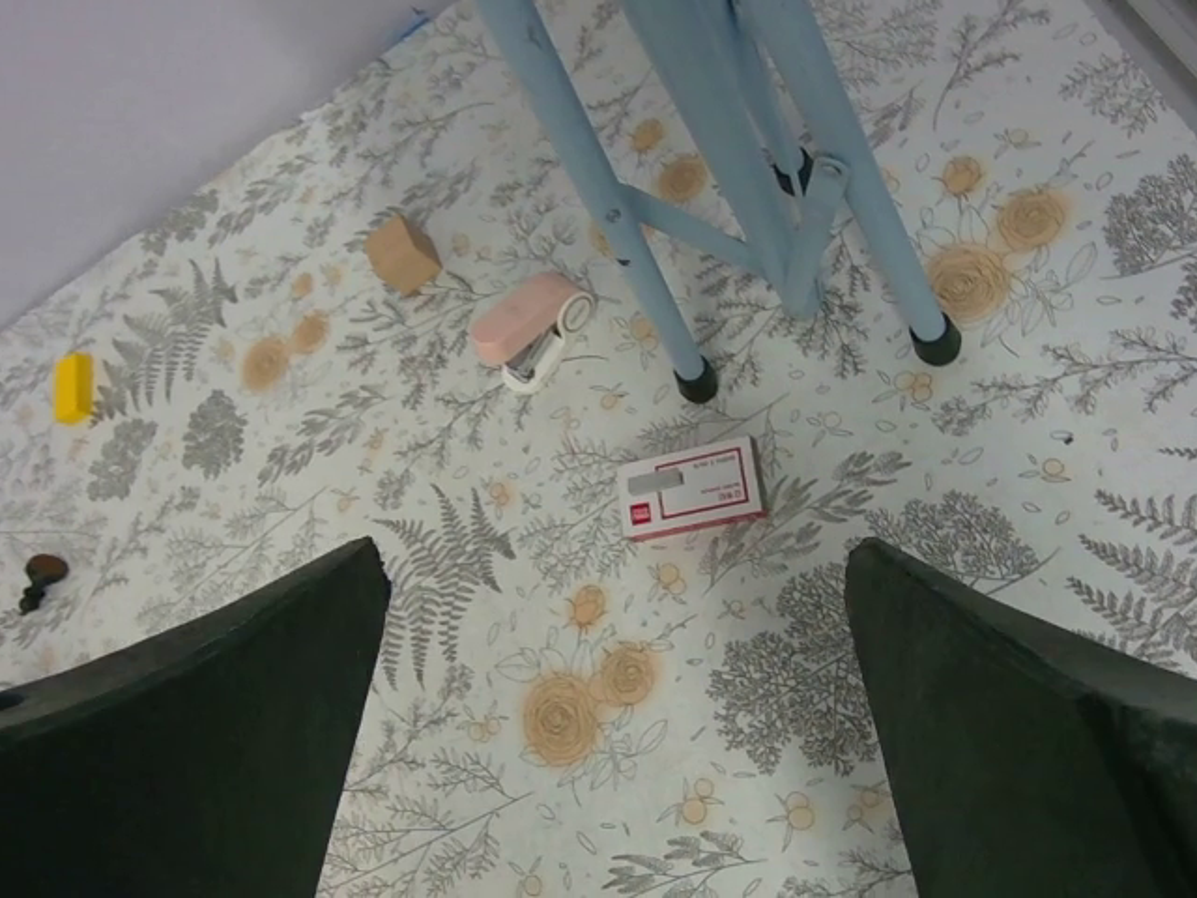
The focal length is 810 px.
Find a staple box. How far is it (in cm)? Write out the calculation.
Pixel: (691, 489)
Opposite edges: (622, 502), (757, 475)
Span in the image = √((757 - 622)² + (502 - 475)²) = 138 px
Actual span ≈ 6.7 cm
Depth = focal length · actual span / span in the image = 810 · 6.7 / 138 = 39.3 cm
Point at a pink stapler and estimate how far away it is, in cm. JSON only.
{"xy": [524, 322], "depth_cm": 41.0}
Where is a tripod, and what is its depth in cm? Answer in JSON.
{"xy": [657, 309], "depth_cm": 32.3}
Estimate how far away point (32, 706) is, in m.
0.075
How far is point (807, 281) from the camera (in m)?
0.318
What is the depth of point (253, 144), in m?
0.604
